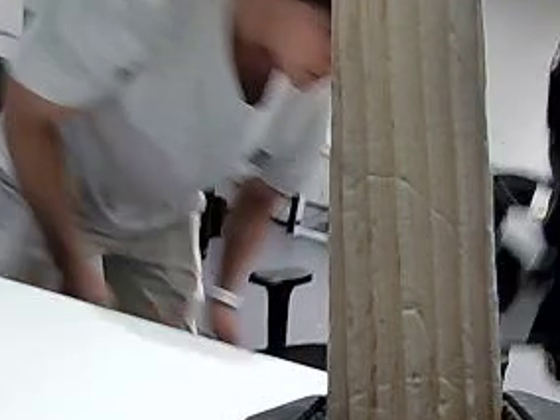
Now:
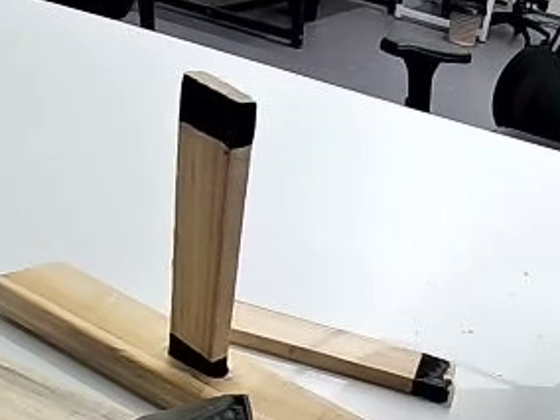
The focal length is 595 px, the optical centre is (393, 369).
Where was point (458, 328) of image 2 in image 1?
out of view
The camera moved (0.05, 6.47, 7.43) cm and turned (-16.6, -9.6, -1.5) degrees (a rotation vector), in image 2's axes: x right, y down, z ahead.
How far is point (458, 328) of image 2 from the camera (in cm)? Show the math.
Same point in image 1: out of view, so can't triangulate
Depth by eye ≈ 36.2 cm
